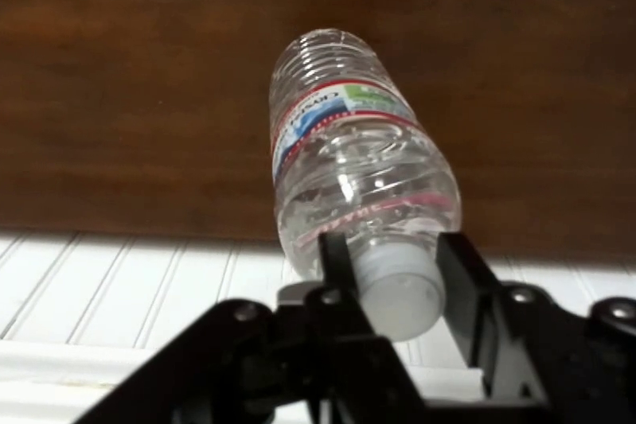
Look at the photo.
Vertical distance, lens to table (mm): 367
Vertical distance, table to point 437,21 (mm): 0
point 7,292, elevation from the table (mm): 59
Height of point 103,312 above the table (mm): 72
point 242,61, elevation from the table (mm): 0
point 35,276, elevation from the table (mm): 40
